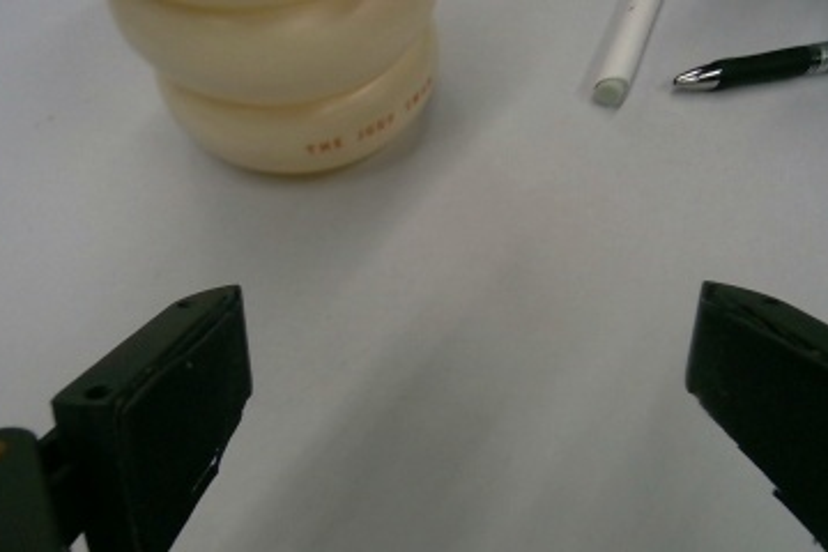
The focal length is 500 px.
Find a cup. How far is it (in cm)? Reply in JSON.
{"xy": [284, 79], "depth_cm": 13.6}
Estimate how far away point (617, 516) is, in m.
0.13
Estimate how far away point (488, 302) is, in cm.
16.1
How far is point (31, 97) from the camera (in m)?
0.20
